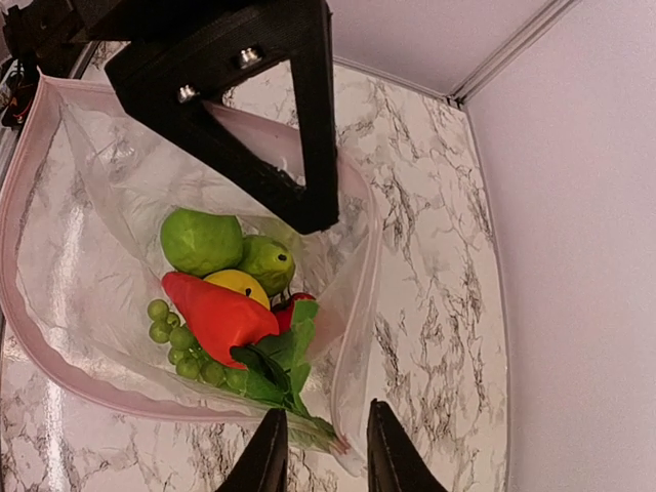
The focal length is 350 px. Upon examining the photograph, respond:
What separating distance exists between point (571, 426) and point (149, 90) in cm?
61.3

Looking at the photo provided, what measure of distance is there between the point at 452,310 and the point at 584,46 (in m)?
0.52

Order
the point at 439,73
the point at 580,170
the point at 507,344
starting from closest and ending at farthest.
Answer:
the point at 580,170 < the point at 507,344 < the point at 439,73

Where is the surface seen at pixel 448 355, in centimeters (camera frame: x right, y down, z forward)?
(18.6, 16.1, 46.8)

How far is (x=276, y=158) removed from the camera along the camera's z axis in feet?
0.38

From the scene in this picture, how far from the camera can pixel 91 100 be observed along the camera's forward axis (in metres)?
0.11

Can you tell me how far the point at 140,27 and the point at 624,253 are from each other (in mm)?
564

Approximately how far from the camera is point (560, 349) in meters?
0.45

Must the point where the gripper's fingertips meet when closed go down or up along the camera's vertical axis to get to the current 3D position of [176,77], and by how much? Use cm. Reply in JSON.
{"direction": "up", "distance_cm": 9.7}

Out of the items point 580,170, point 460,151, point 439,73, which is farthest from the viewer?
point 439,73

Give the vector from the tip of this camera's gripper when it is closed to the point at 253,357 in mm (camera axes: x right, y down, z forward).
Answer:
(-33, 3, 69)

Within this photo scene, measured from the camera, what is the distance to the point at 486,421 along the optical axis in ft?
1.50

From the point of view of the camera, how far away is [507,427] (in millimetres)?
476

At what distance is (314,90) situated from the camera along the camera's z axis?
92 millimetres

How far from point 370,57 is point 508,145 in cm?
32.2

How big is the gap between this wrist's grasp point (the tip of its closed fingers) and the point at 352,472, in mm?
329

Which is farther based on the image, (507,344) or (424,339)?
(507,344)

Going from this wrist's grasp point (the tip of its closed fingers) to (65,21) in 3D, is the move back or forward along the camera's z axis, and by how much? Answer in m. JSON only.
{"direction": "back", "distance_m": 0.039}

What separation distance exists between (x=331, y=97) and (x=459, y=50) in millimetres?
675

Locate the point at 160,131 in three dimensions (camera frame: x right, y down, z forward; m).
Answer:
(-0.049, -0.034, 0.097)

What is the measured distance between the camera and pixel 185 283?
267 millimetres

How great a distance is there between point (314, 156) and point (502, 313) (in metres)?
0.56

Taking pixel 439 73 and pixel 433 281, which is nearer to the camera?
pixel 433 281

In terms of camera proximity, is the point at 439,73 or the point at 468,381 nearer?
the point at 468,381

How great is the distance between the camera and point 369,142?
21.12 inches

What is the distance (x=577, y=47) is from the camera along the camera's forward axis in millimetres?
440

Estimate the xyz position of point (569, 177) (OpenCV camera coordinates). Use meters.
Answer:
(0.407, -0.106, 0.470)
